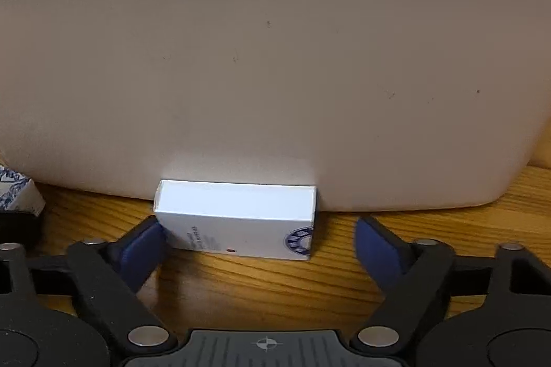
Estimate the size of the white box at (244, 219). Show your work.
Physical size ≈ 5.8 cm
Edge pixels: (156, 216), (313, 223)
Size in pixels = √((313 - 156)² + (223 - 216)²) = 157 px
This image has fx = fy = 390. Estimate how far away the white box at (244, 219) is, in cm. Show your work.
Depth = focal length × physical size / size in pixels = 390 × 5.8 / 157 = 14.4 cm
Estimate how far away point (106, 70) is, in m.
0.111
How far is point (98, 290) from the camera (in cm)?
7.0
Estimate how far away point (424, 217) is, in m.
0.168
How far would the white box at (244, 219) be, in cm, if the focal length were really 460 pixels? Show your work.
Depth = focal length × physical size / size in pixels = 460 × 5.8 / 157 = 17.0 cm
